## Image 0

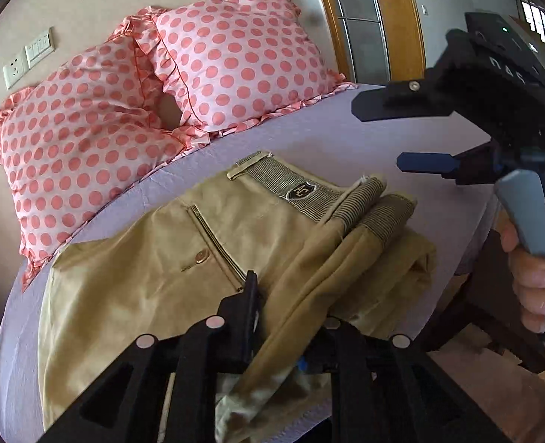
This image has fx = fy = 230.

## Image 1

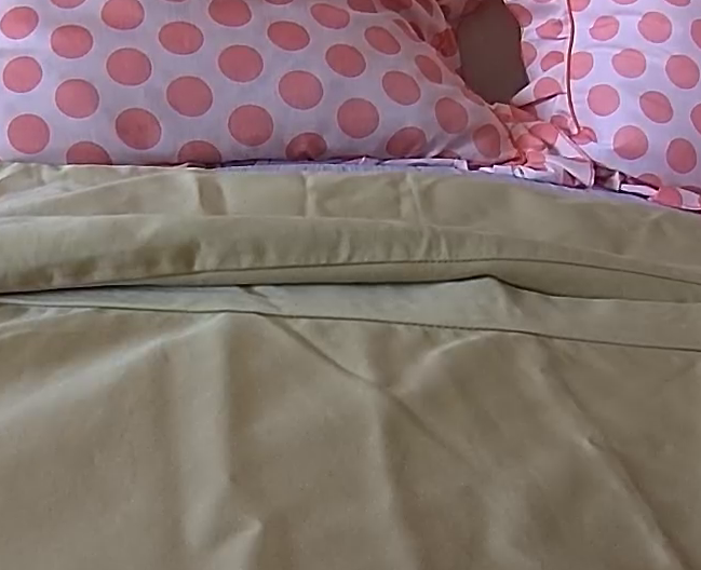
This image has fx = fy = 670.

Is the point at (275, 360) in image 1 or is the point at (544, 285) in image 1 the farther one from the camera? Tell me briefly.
The more distant is the point at (544, 285) in image 1.
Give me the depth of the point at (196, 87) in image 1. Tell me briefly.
The depth is 0.415 meters.
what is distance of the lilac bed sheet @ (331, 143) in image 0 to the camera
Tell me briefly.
It's about 0.294 meters away.
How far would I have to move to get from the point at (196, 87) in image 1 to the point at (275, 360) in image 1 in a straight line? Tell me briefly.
Estimated: 0.279 meters.
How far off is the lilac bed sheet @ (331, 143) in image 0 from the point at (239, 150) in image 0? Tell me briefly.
I get 0.146 meters.
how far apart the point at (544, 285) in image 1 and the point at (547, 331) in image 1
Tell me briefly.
My estimate is 0.032 meters.
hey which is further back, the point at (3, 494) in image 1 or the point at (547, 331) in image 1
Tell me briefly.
I think the point at (547, 331) in image 1.
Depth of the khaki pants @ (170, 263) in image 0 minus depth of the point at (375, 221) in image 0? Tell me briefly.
Close to 0.060 meters.
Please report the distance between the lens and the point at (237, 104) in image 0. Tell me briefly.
The depth is 0.412 meters.
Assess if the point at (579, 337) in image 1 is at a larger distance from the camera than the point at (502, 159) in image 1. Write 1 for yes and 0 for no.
0
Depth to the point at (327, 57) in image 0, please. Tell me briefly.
0.689 meters.
